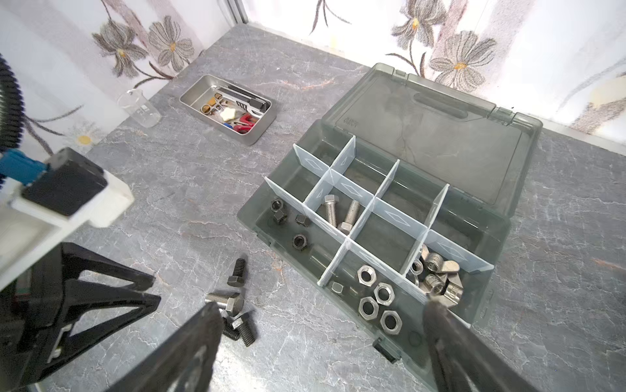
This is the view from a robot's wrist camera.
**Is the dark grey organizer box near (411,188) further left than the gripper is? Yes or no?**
No.

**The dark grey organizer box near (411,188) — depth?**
It's about 33.8 cm away.

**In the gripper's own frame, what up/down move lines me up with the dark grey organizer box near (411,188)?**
Shift 6.1 cm down.

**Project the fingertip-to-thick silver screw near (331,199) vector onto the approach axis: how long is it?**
The thick silver screw near (331,199): 22.4 cm.

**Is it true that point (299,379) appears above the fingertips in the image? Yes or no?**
No.

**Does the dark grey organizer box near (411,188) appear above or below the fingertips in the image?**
The dark grey organizer box near (411,188) appears above the fingertips in the image.

